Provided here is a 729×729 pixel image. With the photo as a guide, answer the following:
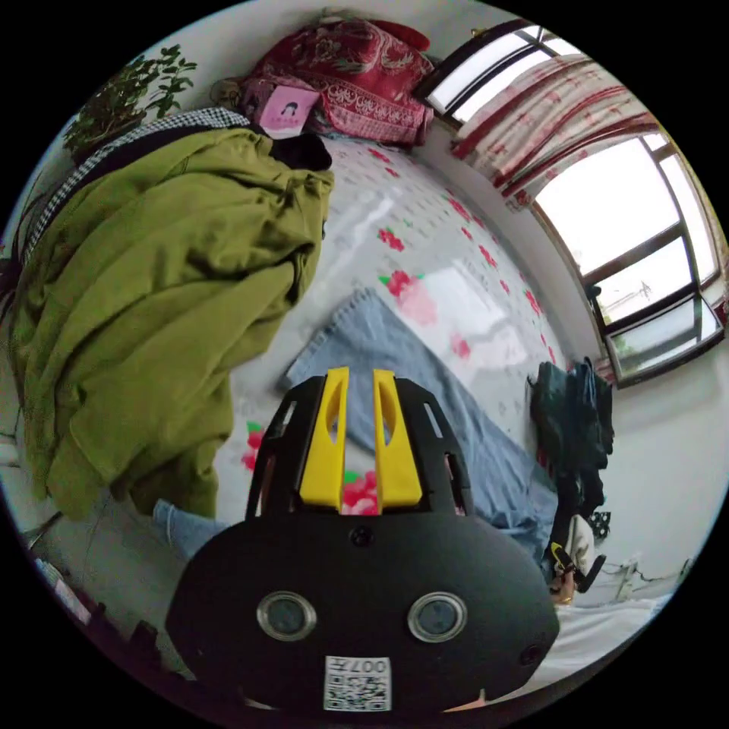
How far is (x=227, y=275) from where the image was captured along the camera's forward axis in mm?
239

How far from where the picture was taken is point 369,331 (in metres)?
0.41

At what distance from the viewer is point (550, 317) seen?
144.4cm

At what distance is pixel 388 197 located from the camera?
666 millimetres

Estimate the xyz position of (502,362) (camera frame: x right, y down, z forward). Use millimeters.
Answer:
(477, -26, 660)

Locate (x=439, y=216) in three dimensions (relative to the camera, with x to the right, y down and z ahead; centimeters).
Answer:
(35.5, -73.8, 84.2)

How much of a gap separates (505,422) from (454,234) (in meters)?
0.85

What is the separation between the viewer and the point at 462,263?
0.76 m

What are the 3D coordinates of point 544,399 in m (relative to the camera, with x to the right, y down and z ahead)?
(0.670, 0.108, 0.631)

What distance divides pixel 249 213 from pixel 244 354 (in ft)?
0.76

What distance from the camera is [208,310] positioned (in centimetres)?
17.4

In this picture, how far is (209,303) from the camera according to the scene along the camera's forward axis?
0.586ft

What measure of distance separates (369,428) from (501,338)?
2.204ft

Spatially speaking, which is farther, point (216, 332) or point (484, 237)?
point (484, 237)

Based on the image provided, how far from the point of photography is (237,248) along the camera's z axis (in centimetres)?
24.6

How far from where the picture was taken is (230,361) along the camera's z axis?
24.1cm

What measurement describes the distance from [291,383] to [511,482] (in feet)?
2.15

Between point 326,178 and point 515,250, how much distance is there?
1.68 metres

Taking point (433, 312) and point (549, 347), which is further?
point (549, 347)

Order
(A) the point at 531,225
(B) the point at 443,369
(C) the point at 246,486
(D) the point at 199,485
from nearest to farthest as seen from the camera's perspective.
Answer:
(D) the point at 199,485 < (C) the point at 246,486 < (B) the point at 443,369 < (A) the point at 531,225

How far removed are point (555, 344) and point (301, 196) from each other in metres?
1.91

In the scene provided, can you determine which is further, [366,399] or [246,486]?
[366,399]

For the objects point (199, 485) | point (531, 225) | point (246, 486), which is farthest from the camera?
point (531, 225)
